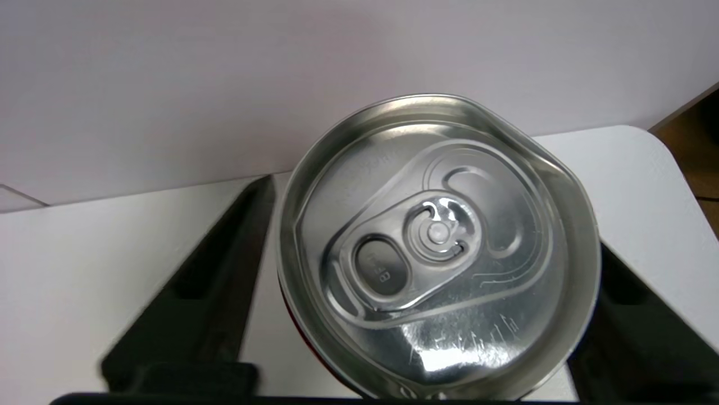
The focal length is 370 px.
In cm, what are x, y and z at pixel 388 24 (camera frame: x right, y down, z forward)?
(1.0, -6.8, 13.6)

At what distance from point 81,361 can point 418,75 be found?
0.217m

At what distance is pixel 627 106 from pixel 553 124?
0.047m

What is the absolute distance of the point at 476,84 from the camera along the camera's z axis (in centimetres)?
18.1

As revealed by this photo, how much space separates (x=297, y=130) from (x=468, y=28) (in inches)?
3.71

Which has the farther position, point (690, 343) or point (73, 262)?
point (73, 262)

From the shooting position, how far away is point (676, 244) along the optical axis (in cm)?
22.6

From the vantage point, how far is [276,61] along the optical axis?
0.143 meters

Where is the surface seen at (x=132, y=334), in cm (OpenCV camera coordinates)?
(-4.5, 2.5, 7.2)

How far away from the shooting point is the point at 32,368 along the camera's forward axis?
180 millimetres

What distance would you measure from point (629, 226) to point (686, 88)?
95 mm

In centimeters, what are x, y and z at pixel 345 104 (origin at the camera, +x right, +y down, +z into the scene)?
(-0.8, -5.0, 17.7)

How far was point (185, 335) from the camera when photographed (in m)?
0.073

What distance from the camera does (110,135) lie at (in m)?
0.168

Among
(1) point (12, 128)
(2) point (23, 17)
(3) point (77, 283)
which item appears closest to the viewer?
(2) point (23, 17)

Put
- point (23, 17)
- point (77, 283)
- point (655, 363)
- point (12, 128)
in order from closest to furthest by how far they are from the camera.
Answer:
point (655, 363), point (23, 17), point (12, 128), point (77, 283)

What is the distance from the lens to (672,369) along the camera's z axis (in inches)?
2.66

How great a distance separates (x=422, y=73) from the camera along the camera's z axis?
0.545 ft

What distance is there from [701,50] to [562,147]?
0.265 feet

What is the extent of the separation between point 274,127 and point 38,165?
0.117 meters

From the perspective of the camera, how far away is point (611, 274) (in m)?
0.086

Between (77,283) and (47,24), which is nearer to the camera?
(47,24)
